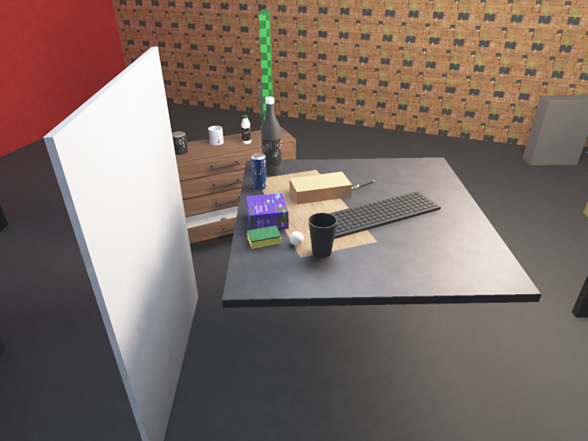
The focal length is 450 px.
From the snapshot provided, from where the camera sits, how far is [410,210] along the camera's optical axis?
5.005 feet

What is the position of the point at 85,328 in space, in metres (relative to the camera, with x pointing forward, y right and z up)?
(2.157, -0.999, -0.520)

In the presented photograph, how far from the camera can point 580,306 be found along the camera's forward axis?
214.8cm

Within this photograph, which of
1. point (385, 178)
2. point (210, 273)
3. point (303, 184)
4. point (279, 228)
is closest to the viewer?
point (279, 228)

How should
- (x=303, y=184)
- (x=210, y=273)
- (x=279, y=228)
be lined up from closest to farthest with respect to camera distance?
(x=279, y=228) → (x=303, y=184) → (x=210, y=273)

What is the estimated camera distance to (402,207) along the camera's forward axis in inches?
60.76

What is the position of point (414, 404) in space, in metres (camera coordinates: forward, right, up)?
(1.792, 0.482, -0.734)

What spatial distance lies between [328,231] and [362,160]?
0.721 meters

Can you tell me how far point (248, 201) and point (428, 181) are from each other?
2.366 ft

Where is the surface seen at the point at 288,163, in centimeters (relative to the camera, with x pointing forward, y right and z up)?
(189.0, -2.3, 23.9)

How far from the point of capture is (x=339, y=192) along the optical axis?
1618 millimetres

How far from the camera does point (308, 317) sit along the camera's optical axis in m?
2.209

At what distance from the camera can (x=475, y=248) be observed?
1369 mm

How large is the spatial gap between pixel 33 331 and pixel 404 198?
1.830 meters

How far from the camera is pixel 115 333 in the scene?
123.2 centimetres

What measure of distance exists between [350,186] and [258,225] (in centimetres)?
39.0

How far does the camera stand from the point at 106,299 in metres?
1.182

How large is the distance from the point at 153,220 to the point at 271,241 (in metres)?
0.487

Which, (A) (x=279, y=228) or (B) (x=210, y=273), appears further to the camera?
(B) (x=210, y=273)

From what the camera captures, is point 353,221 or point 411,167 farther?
point 411,167

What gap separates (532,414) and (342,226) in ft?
3.642

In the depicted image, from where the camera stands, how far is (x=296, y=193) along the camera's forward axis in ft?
5.185
